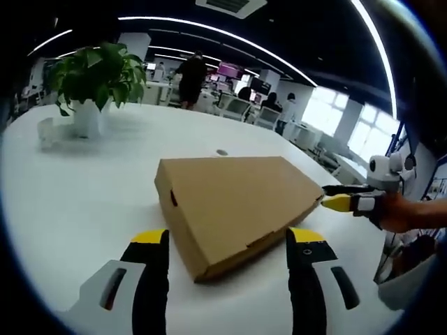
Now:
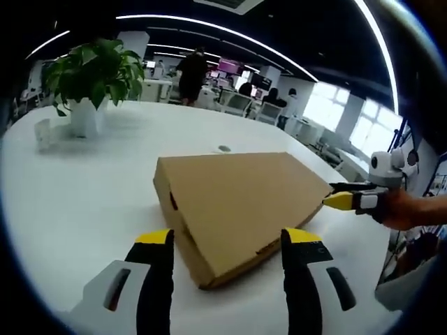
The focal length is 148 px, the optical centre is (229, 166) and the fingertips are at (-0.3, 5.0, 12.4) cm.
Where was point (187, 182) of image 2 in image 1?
[187, 182]
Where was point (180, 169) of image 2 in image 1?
[181, 170]
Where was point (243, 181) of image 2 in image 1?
[238, 182]
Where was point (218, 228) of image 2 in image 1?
[214, 222]
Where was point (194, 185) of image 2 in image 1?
[193, 184]
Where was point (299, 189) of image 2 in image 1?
[291, 191]
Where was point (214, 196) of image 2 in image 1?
[211, 194]
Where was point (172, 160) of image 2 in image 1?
[173, 161]
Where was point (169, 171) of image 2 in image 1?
[170, 172]
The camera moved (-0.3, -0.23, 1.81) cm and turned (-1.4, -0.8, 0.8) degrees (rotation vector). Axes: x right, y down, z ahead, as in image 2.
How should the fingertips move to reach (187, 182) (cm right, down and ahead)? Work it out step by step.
In image 1: (187, 182)
Lens distortion: small
Without the rotation = (187, 182) rotated by (1.4, 0.8, -0.8) degrees = (190, 179)
Disparity in x = 190 - 187 = 3 px, too small to triangulate
Estimated depth ≈ 14.7 cm
Right of the camera ≈ -4.3 cm
Down from the camera ≈ 1.7 cm
Offset = (right, down, depth) - fingertips = (-4.3, 1.7, 14.7) - (-0.3, 5.0, 12.4) = (-4.0, -3.3, 2.3) cm
Between the fingers? no
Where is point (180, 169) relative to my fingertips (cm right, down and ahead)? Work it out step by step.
In image 1: (181, 170)
Lens distortion: small
Without the rotation = (181, 170) rotated by (1.4, 0.8, -0.8) degrees = (183, 167)
Disparity in x = 183 - 180 = 3 px, too small to triangulate
Estimated depth ≈ 16.0 cm
Right of the camera ≈ -5.5 cm
Down from the camera ≈ 0.4 cm
Offset = (right, down, depth) - fingertips = (-5.5, 0.4, 16.0) - (-0.3, 5.0, 12.4) = (-5.2, -4.6, 3.6) cm
Between the fingers? no
